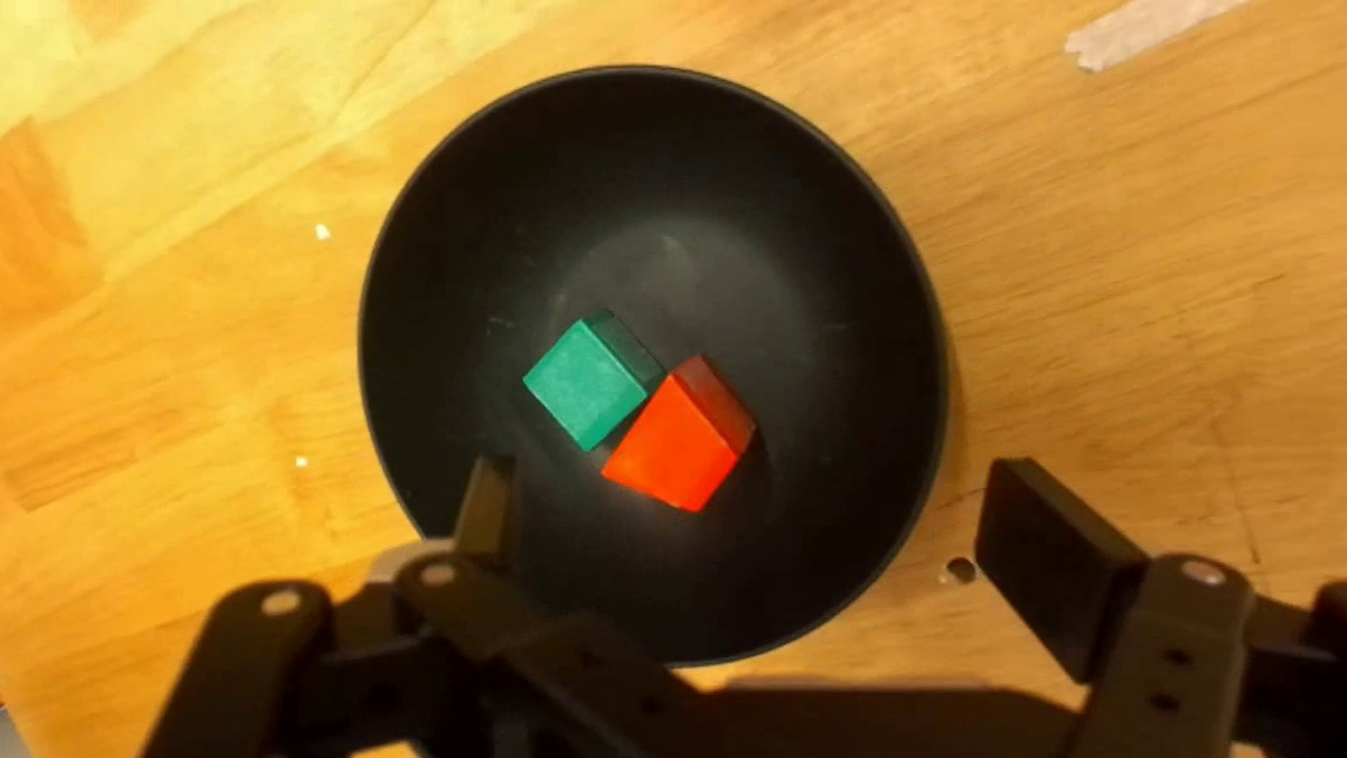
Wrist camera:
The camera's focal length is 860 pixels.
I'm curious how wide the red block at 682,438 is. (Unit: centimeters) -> Something like 3.3 centimeters.
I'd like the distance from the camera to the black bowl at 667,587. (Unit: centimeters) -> 28.1 centimeters from the camera.
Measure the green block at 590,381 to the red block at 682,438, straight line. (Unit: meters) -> That's roughly 0.036 meters.
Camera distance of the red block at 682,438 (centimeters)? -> The depth is 25.7 centimeters.
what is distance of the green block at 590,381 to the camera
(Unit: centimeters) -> The camera is 27.2 centimeters from the green block at 590,381.
